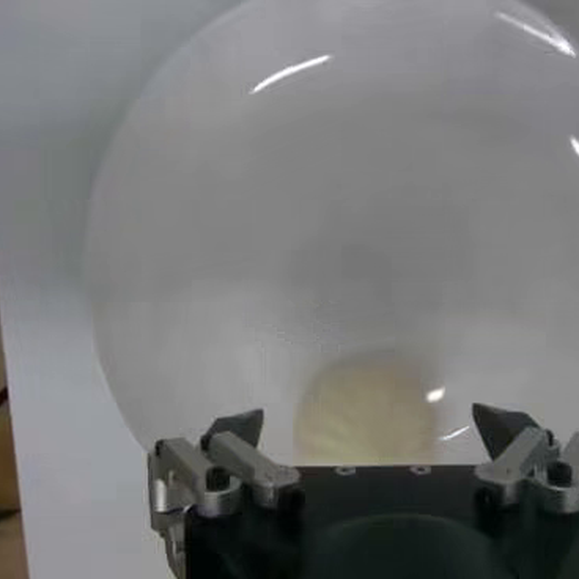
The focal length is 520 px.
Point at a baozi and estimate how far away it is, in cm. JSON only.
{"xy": [372, 409], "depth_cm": 30.1}
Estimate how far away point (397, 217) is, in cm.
29.0
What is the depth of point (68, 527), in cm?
30.1
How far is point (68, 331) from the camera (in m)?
0.289
